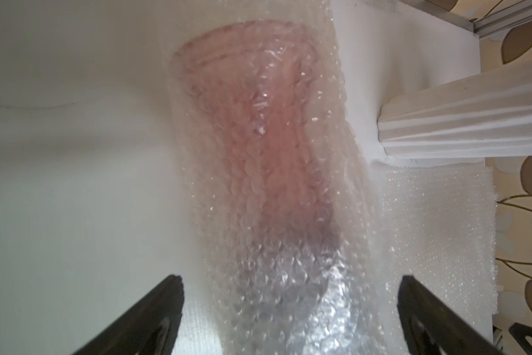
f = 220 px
I'd like the distance from the camera to the pink vase at pixel (260, 121). No need to be exact.

4 in

You're looking through the wrist camera. How would you move to aim straight at the pink vase at pixel (260, 121)? No need to be exact.

1 in to the left, then 2 in up

